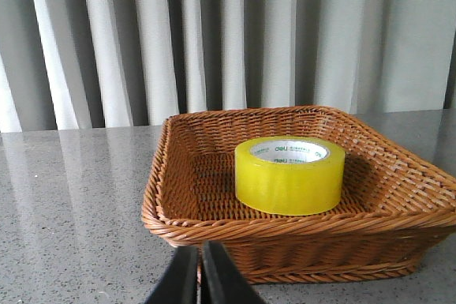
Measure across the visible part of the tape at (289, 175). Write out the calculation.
Physical span ≈ 10.4 cm
Opposite edges: (235, 175), (342, 175)
Span in the image = 342 − 235 = 107 px
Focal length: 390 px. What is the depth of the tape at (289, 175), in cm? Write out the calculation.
Distance from the camera = focal length × physical span / span in the image = 390 × 10.4 / 107 = 37.9 cm
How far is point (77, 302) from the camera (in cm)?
29.4
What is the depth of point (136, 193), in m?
0.468
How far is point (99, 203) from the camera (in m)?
0.448
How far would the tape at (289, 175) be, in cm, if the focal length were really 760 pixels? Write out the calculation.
Distance from the camera = focal length × physical span / span in the image = 760 × 10.4 / 107 = 73.9 cm
